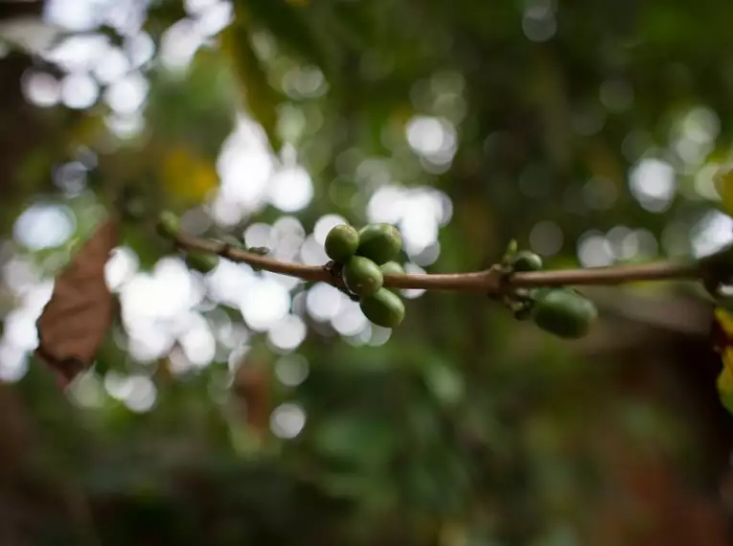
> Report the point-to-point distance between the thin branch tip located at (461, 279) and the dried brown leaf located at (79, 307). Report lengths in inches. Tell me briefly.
They're about 5.0 inches apart.
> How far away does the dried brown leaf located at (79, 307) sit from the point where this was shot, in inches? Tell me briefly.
13.5 inches, roughly.
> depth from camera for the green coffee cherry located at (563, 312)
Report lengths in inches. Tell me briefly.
Estimated at 11.7 inches.
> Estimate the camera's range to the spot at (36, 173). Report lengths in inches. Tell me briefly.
20.2 inches or so.
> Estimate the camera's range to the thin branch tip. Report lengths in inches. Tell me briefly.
It's about 11.0 inches away.
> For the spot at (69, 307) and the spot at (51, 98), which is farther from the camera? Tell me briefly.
Looks like the spot at (51, 98).
